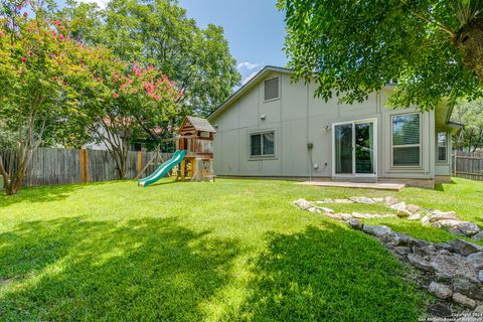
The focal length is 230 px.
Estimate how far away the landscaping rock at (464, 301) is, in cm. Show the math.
Opposite edges: (452, 295), (476, 306)
Physical size ≈ 20.5 cm
Size in the image = √((476 − 452)² + (306 − 295)²) = 26 px
Distance = focal length × physical size / size in the image = 230 × 20.5 / 26 = 181.3 cm
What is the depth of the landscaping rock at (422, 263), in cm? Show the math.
Opposite edges: (407, 254), (432, 270)
Physical size ≈ 30.3 cm
Size in the image = √((432 − 407)² + (270 − 254)²) = 30 px
Distance = focal length × physical size / size in the image = 230 × 30.3 / 30 = 232.3 cm
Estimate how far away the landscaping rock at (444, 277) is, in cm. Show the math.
Opposite edges: (434, 276), (452, 278)
Physical size ≈ 16.0 cm
Size in the image = √((452 − 434)² + (278 − 276)²) = 18 px
Distance = focal length × physical size / size in the image = 230 × 16.0 / 18 = 204.4 cm
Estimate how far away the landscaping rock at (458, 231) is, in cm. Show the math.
Opposite edges: (453, 226), (465, 237)
Physical size ≈ 24.5 cm
Size in the image = √((465 − 453)² + (237 − 226)²) = 16 px
Distance = focal length × physical size / size in the image = 230 × 24.5 / 16 = 352.2 cm
